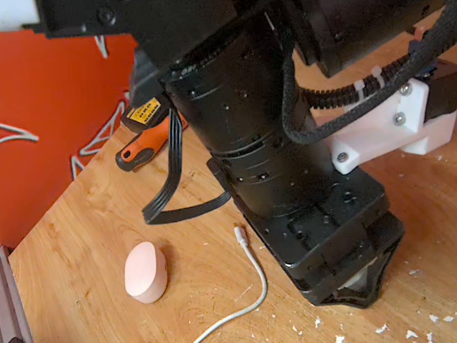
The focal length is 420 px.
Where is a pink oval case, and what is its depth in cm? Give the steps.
Location: (145, 272)
Opposite edges: (145, 241), (145, 303)
Span in the image = 303 - 241 = 62 px
True span ~ 6.0 cm
Distance from the camera = focal length * true span / span in the image = 420 * 6.0 / 62 = 40.6 cm
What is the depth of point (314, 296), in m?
0.25
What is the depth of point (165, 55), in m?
0.16
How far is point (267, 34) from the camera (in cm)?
18.1
